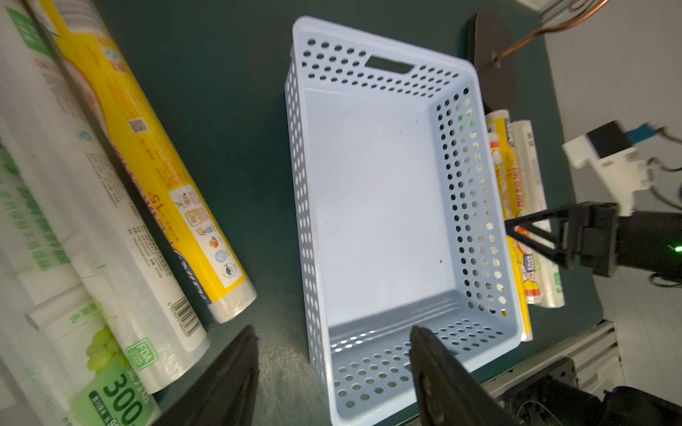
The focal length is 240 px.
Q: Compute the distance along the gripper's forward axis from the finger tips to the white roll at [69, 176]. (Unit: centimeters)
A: 9.6 centimeters.
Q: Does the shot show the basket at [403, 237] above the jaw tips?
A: Yes.
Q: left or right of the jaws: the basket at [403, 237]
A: Should be right.
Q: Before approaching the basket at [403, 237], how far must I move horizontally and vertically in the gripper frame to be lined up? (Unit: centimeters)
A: The in-plane displacement from the gripper axis to the basket at [403, 237] amounts to 9.1 centimeters to the right and 9.5 centimeters down.
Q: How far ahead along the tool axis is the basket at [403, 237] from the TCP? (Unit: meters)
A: 0.218 meters or so.
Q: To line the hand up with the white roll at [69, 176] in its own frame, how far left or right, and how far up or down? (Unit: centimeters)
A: Move 18.8 centimeters to the left and 3.2 centimeters up.
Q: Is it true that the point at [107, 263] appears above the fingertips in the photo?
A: Yes.
